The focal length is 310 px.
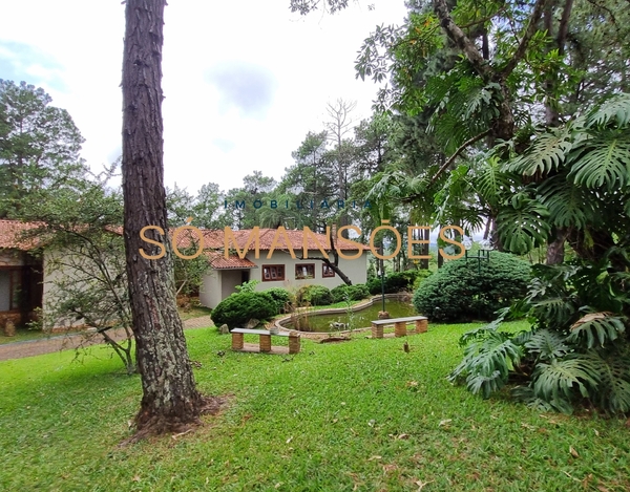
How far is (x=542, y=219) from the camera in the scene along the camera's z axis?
2.45 meters

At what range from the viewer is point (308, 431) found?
255 cm

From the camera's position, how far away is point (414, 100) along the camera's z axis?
4.59 metres

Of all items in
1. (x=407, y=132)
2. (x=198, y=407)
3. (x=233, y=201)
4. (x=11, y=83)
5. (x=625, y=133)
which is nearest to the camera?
(x=625, y=133)

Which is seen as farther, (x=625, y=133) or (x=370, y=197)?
(x=370, y=197)

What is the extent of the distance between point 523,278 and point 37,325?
9.61 metres

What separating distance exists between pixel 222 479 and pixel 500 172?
3218 mm

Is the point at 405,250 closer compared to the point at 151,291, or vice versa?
the point at 151,291

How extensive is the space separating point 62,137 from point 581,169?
21.9 meters

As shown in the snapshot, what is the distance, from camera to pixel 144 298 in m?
2.96

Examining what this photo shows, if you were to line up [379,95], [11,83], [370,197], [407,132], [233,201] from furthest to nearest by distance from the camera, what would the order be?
[11,83], [407,132], [233,201], [379,95], [370,197]

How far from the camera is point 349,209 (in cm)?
1400

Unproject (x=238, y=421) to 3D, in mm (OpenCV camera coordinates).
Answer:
(-715, 1647, 2902)

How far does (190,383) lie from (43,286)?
34.1ft

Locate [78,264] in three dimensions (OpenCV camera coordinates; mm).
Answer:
(-4128, 330, 5387)

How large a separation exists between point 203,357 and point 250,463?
3.81 metres

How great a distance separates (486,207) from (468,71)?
5.65 ft

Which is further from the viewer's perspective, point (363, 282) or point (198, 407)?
point (363, 282)

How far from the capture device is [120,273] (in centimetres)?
525

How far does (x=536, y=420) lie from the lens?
7.63 feet

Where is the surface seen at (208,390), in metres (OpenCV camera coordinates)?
(-1.29, 1.75, 3.73)

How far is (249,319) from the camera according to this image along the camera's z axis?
27.9 feet

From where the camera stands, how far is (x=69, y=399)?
14.0ft
